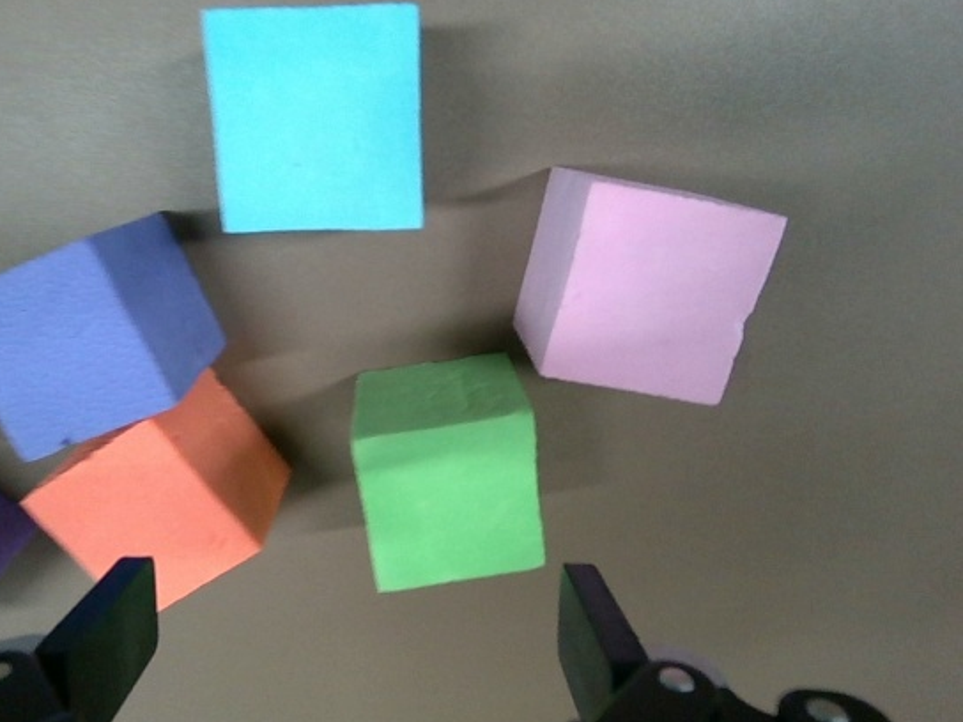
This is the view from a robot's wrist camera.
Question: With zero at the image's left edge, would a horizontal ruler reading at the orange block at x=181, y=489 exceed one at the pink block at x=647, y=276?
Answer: No

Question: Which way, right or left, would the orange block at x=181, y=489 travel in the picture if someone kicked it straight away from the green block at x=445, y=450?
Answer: Left

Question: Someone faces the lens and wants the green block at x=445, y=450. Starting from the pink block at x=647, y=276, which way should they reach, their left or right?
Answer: Right

